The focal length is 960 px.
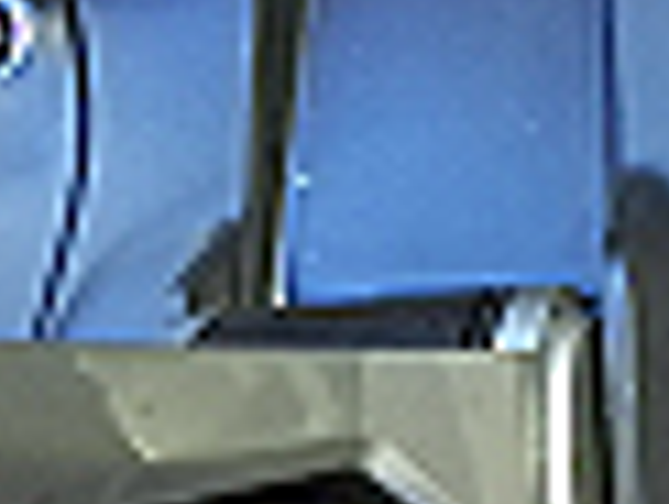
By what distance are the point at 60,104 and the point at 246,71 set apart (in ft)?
0.412

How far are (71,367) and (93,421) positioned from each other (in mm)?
11

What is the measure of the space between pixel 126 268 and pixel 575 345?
284 millimetres

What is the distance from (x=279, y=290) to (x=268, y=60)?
12.9 cm

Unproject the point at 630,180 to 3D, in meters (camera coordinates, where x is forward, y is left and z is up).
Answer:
(0.419, -0.133, 0.032)

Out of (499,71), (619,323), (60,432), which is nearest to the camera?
(60,432)

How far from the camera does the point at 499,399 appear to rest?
0.308m

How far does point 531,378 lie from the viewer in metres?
0.332

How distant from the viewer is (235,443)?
0.205 meters

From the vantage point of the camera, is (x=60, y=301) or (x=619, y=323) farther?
(x=60, y=301)

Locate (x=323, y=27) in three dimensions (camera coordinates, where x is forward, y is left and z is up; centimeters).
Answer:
(56.2, 0.4, 12.7)

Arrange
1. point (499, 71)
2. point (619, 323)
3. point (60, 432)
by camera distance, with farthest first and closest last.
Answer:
point (499, 71) → point (619, 323) → point (60, 432)

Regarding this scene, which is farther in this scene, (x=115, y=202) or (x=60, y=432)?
(x=115, y=202)

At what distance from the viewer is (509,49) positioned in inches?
19.80

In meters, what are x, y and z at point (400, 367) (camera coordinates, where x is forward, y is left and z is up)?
(0.264, -0.019, -0.032)

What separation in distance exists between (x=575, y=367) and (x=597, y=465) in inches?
1.65

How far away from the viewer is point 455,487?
0.285 meters

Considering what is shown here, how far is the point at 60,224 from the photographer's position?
57.6 centimetres

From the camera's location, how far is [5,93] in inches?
24.18

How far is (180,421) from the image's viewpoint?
0.618 feet

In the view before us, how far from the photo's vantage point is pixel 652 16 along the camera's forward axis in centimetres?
43.4

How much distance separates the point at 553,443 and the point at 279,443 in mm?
149
